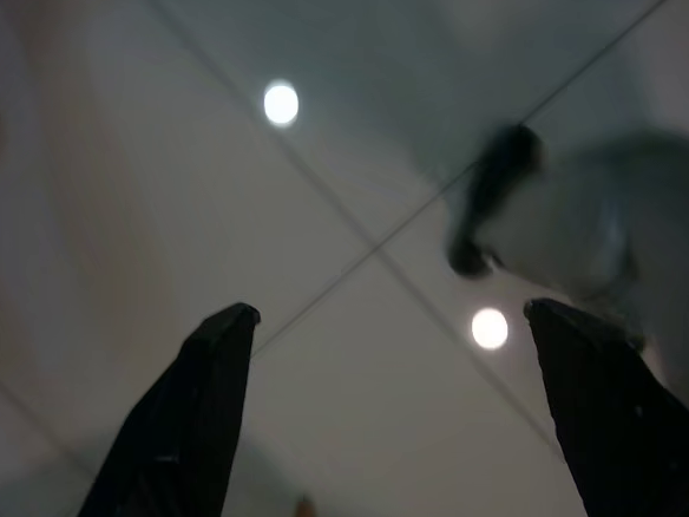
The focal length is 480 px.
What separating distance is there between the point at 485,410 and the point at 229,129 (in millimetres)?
482

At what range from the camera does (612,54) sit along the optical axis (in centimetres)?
52.6

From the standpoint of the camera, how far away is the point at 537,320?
0.350 ft

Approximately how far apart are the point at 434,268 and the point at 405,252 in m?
0.04

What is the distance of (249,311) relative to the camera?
110 mm

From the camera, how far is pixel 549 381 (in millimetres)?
102

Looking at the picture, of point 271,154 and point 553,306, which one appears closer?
point 553,306

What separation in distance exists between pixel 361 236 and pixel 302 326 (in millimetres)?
138

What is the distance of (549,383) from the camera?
0.336ft

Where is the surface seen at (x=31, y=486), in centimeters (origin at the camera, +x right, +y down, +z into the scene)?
(-53.7, 39.2, 82.7)

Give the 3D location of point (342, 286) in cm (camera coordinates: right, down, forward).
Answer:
(-0.2, 3.5, 60.8)

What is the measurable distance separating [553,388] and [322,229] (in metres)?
0.51

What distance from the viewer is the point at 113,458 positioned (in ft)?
0.22

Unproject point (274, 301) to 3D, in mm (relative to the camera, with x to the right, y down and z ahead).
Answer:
(-90, 55, 619)

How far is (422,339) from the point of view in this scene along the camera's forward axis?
2.022 ft

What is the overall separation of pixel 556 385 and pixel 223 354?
0.07 meters

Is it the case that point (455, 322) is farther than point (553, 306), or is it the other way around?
point (455, 322)

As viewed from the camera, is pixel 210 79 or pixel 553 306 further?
pixel 210 79

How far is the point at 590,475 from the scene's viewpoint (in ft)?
0.27

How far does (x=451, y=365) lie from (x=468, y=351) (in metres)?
0.03

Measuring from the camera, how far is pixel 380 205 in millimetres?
583
